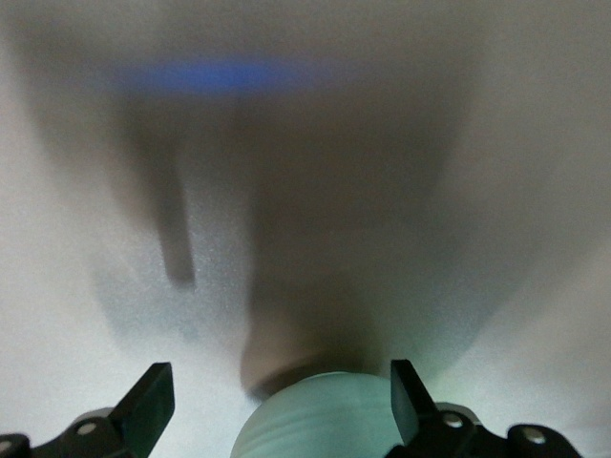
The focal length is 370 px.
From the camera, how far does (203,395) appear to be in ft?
0.713

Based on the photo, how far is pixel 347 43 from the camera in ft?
0.324

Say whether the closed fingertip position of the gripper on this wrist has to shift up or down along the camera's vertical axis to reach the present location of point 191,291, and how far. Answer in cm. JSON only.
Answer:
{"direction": "up", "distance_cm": 3.4}

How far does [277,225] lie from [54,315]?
0.104 m

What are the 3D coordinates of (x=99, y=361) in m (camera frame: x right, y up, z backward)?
(-0.103, -0.065, -0.181)

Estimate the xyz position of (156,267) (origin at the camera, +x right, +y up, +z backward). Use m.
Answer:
(-0.060, -0.015, -0.144)

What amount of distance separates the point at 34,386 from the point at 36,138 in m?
0.150

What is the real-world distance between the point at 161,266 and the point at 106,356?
0.072 metres

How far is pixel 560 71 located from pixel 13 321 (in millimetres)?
223

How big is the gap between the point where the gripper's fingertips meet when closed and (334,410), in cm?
3.8

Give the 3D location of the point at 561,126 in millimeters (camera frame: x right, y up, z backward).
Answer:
(87, 36, -126)

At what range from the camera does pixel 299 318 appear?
17.9cm

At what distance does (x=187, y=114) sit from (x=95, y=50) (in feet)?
0.086

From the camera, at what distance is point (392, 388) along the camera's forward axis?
14.6 cm

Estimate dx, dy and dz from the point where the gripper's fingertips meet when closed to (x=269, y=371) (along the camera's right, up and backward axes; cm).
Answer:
(-1.1, -2.0, -4.5)

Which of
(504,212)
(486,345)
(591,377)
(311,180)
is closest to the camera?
(311,180)

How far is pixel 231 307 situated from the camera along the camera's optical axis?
0.167 meters

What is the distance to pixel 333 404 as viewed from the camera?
0.589 ft

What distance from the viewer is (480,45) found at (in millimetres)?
104

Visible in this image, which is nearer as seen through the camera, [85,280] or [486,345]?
[85,280]

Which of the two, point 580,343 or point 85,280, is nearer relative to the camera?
point 85,280

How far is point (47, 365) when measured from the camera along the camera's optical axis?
0.584ft

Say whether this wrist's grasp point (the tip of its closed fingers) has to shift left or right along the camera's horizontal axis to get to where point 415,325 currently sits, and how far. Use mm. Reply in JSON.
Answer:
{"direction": "right", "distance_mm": 69}

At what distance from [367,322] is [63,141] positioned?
0.490ft

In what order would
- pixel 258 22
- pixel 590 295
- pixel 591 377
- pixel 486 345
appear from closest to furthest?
1. pixel 258 22
2. pixel 590 295
3. pixel 486 345
4. pixel 591 377

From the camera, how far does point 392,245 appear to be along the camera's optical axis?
153mm
